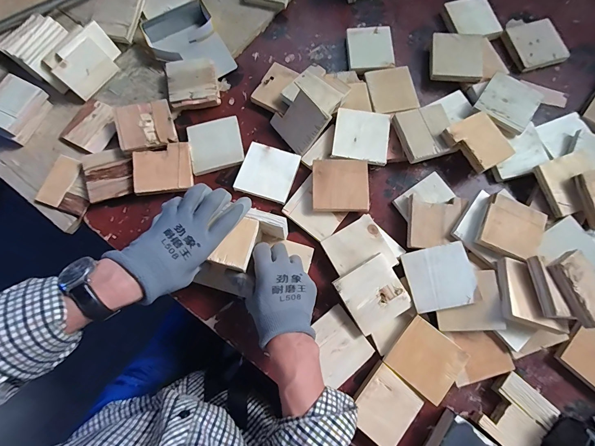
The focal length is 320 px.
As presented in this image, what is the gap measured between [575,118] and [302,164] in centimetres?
47.9

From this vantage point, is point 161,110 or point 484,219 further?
point 161,110

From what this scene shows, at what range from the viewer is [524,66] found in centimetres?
58.1

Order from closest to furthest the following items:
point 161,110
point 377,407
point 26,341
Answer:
point 26,341 < point 377,407 < point 161,110

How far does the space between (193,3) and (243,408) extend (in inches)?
28.45

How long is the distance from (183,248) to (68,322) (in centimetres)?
13.1

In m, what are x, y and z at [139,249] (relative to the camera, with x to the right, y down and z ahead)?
(-0.182, 0.030, 0.366)

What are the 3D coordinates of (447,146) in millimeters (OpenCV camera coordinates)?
(248, -125, 520)

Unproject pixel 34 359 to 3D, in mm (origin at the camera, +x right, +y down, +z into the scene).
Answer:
(-255, 133, 307)

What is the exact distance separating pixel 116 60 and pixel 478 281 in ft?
2.412

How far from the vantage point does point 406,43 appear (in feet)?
2.015

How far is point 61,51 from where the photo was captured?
1.749ft

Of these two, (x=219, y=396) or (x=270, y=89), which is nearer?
(x=219, y=396)

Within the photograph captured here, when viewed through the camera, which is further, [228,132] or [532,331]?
[228,132]

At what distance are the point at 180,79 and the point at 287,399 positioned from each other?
539 millimetres

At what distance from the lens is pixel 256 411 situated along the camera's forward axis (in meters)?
0.492

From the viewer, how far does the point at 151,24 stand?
0.592 metres

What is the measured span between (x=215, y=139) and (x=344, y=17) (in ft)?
1.185

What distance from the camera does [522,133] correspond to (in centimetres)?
54.1

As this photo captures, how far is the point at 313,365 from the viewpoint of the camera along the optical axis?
0.386 m

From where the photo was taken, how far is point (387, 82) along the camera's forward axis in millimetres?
578

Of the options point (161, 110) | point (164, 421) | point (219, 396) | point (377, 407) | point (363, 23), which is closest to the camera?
point (164, 421)

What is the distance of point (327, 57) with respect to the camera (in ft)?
2.001
